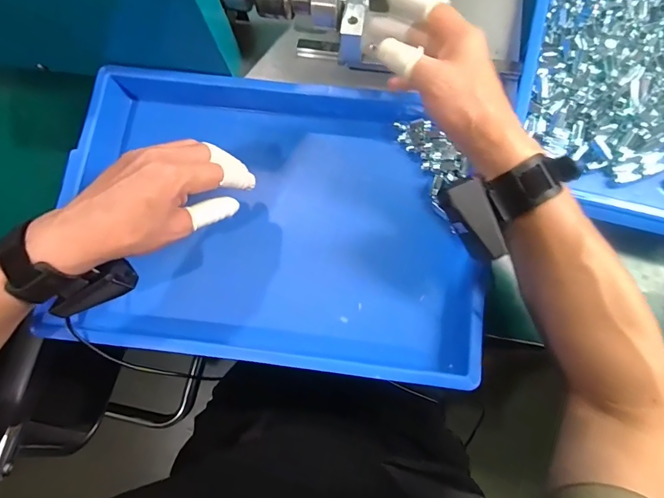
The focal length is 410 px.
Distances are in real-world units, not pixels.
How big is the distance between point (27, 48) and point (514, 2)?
22.03 inches

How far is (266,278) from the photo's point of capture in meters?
0.43

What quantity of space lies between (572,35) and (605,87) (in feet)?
0.23

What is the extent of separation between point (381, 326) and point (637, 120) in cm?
33.9

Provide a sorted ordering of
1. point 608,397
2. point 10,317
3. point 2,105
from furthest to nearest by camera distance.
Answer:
point 2,105
point 10,317
point 608,397

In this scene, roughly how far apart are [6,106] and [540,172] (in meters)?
0.62

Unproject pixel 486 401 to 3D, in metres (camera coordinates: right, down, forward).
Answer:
(0.414, 0.410, 1.075)

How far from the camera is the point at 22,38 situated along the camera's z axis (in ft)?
1.56

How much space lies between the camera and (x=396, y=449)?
458mm

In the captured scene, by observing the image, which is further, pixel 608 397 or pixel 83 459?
pixel 83 459

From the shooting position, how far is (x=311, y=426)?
1.558ft

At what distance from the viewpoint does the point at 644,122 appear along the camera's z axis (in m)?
0.41

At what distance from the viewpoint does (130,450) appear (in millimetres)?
972

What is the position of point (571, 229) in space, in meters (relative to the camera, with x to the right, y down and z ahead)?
(0.181, -0.015, 0.301)

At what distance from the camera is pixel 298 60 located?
45.2cm

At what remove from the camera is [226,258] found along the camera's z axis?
43.6 centimetres

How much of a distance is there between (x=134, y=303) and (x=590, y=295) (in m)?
0.43

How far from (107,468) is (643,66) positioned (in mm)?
1191

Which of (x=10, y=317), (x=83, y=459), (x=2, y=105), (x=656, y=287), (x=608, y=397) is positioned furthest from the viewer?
(x=83, y=459)

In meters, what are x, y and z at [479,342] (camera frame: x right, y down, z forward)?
(0.134, 0.085, 0.364)

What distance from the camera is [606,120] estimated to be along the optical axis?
1.369ft

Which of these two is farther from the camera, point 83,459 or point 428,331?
point 83,459

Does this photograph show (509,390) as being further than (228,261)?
Yes
